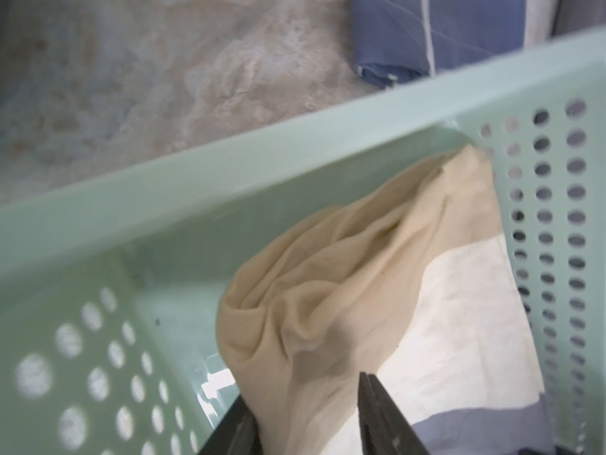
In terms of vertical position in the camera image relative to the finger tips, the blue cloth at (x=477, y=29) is further up.
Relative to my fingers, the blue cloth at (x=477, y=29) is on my right.
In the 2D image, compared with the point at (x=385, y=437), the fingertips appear higher.
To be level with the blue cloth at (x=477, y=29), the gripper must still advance 0.14 meters.
